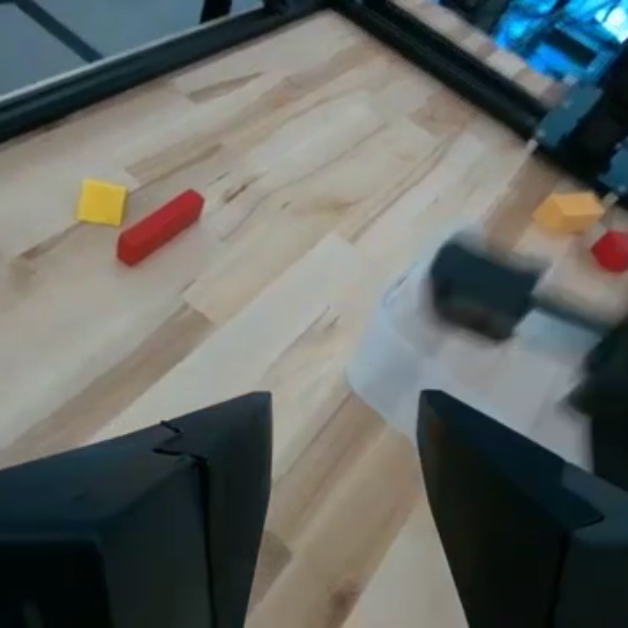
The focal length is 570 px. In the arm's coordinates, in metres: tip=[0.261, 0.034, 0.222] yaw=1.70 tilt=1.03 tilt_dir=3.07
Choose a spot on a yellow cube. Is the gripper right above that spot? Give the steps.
Yellow cube: at (103, 194)
Where the gripper would land: (169, 617)
Gap right in the image ≈ -0.087 m
Gap up in the image ≈ 0.269 m
Image right, in the arm's axes = (cos(yaw), sin(yaw)) = (cos(1.70), sin(1.70)) = (-0.129, 0.992)
Image up, in the arm's axes = (-sin(yaw), cos(yaw)) = (-0.992, -0.129)
Move = gap right * image right + gap up * image up = -0.087 * (-0.129, 0.992) + 0.269 * (-0.992, -0.129) = (-0.256, -0.121) m
Target = tip + move = (0.261, 0.034) + (-0.256, -0.121) = (0.005, -0.087) m
Distance to move = sqrt((-0.256)^2 + (-0.121)^2) = 0.283 m
Lined up (within 0.02 m)? 0.283 >= 0.02, so no
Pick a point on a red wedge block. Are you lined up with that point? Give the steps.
Red wedge block: at (150, 234)
Where the gripper would land: (169, 617)
Gap right in the image ≈ -0.048 m
Gap up in the image ≈ 0.233 m
Image right, in the arm's axes = (cos(yaw), sin(yaw)) = (cos(1.70), sin(1.70)) = (-0.129, 0.992)
Image up, in the arm's axes = (-sin(yaw), cos(yaw)) = (-0.992, -0.129)
Move = gap right * image right + gap up * image up = -0.048 * (-0.129, 0.992) + 0.233 * (-0.992, -0.129) = (-0.225, -0.078) m
Target = tip + move = (0.261, 0.034) + (-0.225, -0.078) = (0.036, -0.044) m
Distance to move = sqrt((-0.225)^2 + (-0.078)^2) = 0.238 m
Lined up (within 0.02 m)? 0.238 >= 0.02, so no
